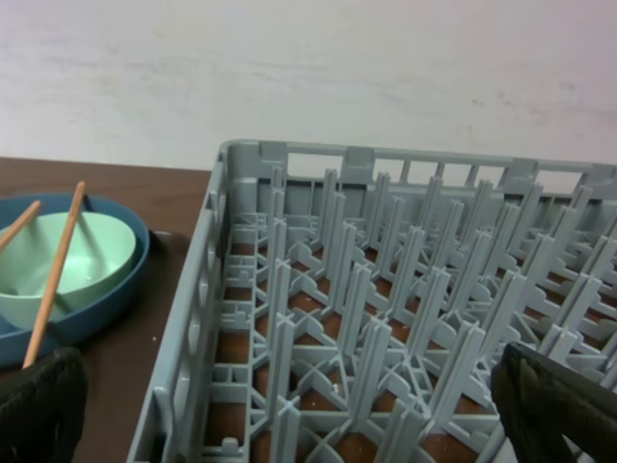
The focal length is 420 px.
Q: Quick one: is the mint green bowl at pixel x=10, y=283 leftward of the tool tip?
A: Yes.
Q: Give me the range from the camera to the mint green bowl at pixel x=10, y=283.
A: Approximately 34.0 centimeters.
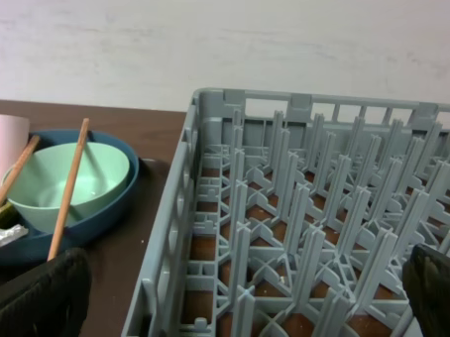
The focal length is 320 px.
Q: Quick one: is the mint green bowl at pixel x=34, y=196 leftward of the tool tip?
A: Yes.
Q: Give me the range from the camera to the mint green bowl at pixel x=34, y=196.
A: Approximately 34.4 centimeters.
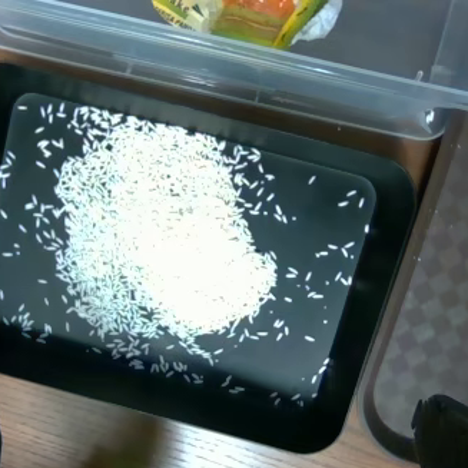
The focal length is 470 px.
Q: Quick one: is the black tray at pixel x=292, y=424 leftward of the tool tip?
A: No.
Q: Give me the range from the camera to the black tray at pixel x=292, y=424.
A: Approximately 31.8 centimeters.
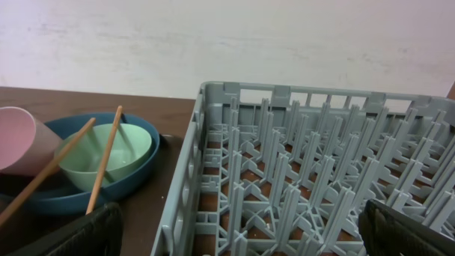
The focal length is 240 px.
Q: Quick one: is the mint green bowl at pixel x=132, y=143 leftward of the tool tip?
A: Yes.
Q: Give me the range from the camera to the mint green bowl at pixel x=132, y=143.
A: Approximately 37.6 centimeters.
